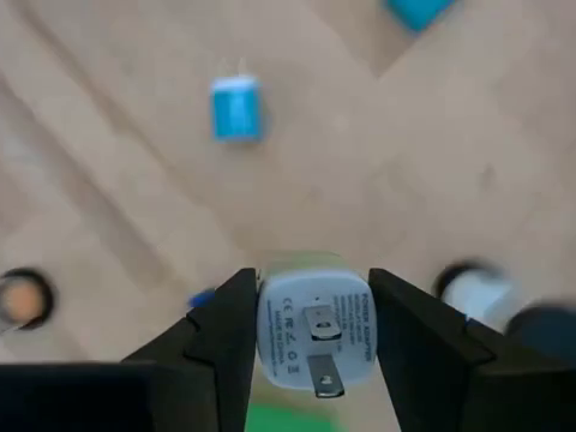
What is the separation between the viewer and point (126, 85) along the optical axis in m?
0.262

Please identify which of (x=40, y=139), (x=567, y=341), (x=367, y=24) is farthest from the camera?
(x=40, y=139)

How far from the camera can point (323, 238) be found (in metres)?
0.259

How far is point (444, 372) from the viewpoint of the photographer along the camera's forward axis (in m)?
0.066

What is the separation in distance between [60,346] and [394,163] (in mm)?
272

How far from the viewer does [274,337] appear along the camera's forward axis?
96mm

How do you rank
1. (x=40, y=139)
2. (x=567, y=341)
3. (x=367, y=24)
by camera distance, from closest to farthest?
(x=567, y=341)
(x=367, y=24)
(x=40, y=139)

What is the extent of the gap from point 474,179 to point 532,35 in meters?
0.093

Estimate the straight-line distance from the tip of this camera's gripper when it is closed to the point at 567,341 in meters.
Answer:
0.121

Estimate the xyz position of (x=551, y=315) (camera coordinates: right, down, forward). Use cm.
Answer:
(10.8, 4.1, 16.2)

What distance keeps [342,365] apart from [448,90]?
0.681ft

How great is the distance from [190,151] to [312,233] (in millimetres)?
99

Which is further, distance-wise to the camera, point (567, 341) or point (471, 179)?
point (471, 179)

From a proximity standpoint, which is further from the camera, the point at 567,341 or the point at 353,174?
the point at 353,174

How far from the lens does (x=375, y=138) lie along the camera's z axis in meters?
0.252

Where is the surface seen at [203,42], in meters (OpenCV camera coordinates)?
(-0.056, -0.115, 0.256)

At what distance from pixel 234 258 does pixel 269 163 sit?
0.068 metres

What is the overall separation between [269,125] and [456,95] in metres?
0.119

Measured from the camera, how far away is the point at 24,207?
274 millimetres

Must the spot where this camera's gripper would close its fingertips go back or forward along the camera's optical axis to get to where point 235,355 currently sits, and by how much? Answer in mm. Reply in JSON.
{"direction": "back", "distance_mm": 38}

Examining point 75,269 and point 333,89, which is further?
point 75,269

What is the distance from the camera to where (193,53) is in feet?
0.843

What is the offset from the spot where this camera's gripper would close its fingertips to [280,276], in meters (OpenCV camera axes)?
(-0.009, -0.004, -0.012)

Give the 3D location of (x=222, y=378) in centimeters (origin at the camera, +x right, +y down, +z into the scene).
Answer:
(-1.1, 2.6, 6.2)

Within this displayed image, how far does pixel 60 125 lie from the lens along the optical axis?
0.268 m

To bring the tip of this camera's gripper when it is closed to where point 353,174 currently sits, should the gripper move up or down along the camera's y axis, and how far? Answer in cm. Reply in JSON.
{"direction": "up", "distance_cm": 4.6}

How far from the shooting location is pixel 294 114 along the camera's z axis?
0.255 m
